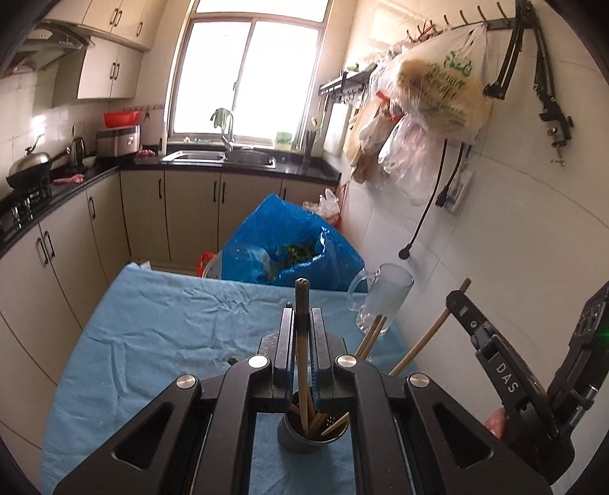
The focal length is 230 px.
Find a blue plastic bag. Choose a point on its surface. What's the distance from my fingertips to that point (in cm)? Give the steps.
Where the fingertips would meet: pixel (301, 315), depth ≈ 13.1 cm
Blue plastic bag: pixel (254, 256), depth ≈ 74.5 cm
Ahead = object depth - fingertip depth = 74.5 - 13.1 = 61.4 cm
Right of the fingertips ≈ -15.3 cm
Down from the fingertips ≈ -2.7 cm
Distance = √(ahead² + right² + down²) = √(61.4² + (-15.3)² + (-2.7)²) = 63.3 cm
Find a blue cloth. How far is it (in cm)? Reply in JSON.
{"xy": [157, 327], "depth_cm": 37.9}
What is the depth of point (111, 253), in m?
1.160
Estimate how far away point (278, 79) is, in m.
1.484
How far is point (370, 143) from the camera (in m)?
0.784
